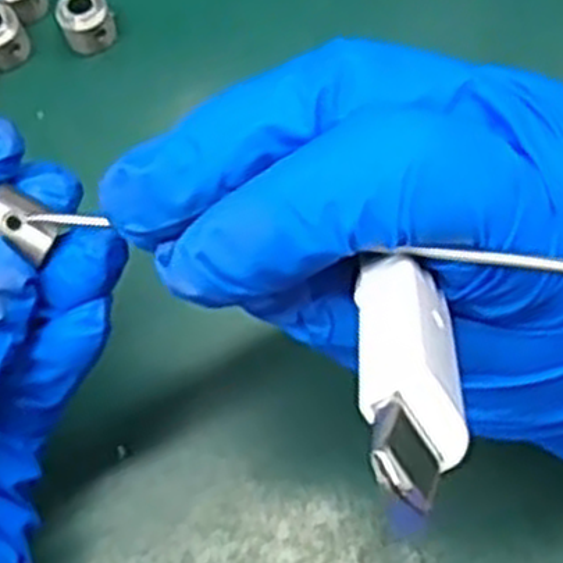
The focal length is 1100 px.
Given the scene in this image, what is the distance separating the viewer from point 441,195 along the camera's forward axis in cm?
16.6

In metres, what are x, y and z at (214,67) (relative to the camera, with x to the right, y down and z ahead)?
(-0.022, -0.069, 0.354)

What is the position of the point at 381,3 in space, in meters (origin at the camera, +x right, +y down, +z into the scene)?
(0.033, -0.092, 0.358)

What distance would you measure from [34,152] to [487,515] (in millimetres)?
175

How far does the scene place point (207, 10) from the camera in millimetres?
359

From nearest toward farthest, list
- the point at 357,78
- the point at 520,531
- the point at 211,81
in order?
1. the point at 357,78
2. the point at 520,531
3. the point at 211,81

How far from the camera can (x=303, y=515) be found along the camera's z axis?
30.6 centimetres

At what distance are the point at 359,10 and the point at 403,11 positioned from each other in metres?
0.015

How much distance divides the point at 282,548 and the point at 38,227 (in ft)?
0.401

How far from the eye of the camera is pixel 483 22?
360mm

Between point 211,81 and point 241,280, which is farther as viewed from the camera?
point 211,81

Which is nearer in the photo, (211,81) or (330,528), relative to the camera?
(330,528)

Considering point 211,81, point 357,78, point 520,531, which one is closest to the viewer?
point 357,78

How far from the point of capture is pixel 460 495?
302 mm

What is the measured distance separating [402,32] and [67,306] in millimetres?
173

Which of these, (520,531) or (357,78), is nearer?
(357,78)

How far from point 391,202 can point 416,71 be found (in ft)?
0.093

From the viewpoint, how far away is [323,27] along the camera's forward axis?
0.355 metres

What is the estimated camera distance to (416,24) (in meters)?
0.357

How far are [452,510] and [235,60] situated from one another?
156 millimetres

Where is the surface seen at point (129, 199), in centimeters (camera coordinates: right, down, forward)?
(-2.7, -1.5, 19.6)

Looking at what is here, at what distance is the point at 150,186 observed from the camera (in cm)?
19.2

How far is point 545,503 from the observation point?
302mm
